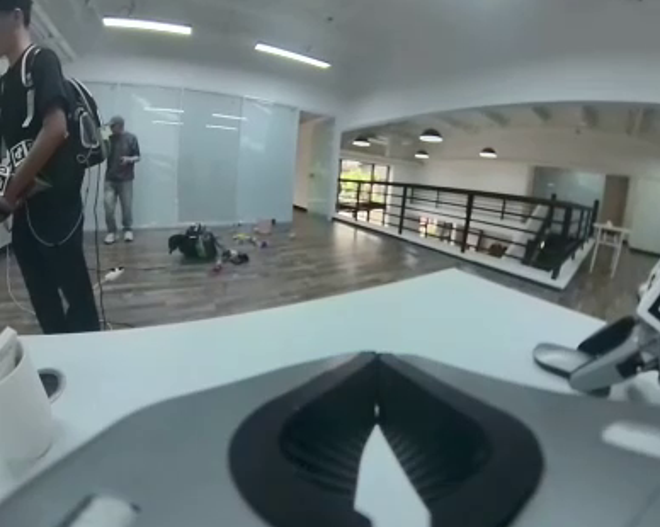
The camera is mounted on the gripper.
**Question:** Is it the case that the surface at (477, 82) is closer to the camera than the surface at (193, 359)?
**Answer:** no

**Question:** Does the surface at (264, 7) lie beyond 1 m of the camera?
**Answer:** yes

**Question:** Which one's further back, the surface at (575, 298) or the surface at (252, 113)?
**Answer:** That's the surface at (252, 113).

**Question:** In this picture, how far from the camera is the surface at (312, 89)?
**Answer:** The camera is 4.35 m from the surface at (312, 89).

